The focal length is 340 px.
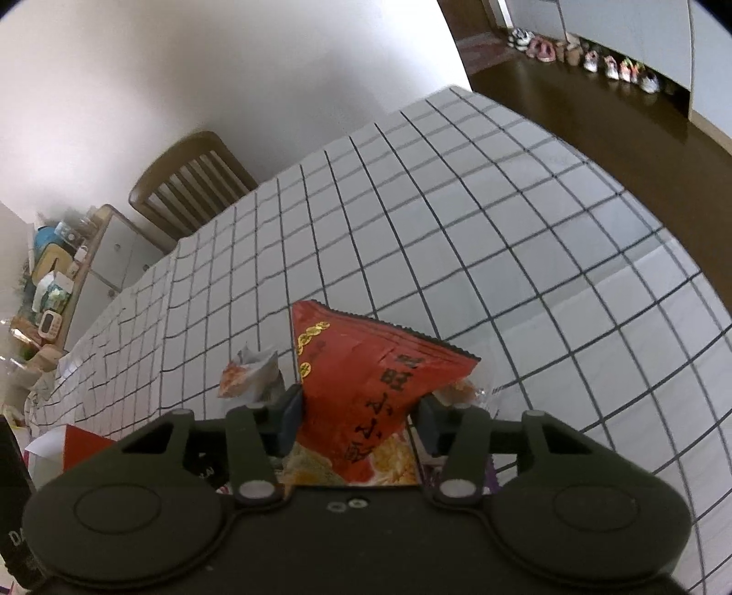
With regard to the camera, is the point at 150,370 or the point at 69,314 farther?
the point at 69,314

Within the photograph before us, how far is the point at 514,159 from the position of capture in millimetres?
270

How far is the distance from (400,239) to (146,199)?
3.498ft

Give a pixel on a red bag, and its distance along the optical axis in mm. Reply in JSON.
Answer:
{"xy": [366, 380], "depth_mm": 114}

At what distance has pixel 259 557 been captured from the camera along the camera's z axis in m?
0.039

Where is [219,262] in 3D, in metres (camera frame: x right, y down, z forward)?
(-0.175, -0.060, 0.403)

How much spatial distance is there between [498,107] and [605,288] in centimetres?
25.3

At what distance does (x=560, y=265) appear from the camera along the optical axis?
0.208m

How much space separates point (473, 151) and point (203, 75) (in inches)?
35.02

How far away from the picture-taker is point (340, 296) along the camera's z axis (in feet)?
0.935

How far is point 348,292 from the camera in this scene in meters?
0.283

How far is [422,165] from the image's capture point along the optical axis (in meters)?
0.319

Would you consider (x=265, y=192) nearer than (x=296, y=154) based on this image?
Yes

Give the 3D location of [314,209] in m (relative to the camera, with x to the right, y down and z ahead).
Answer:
(-0.048, -0.110, 0.361)

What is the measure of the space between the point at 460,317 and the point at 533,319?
5.1 cm

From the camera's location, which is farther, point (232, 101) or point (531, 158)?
point (232, 101)

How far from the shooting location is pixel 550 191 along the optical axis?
0.237 meters

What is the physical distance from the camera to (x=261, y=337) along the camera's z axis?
30.5cm
